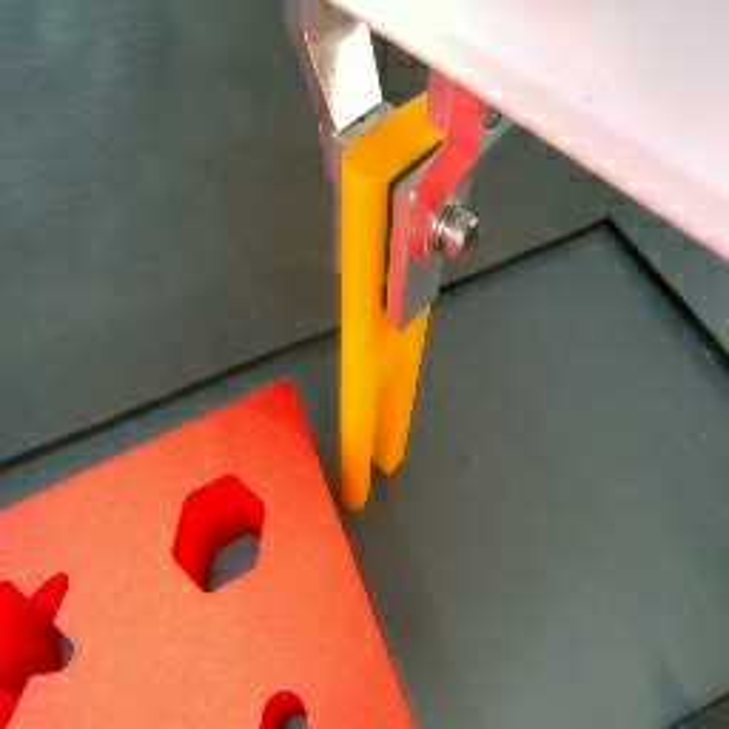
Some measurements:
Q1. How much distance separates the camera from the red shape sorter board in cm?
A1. 20.0

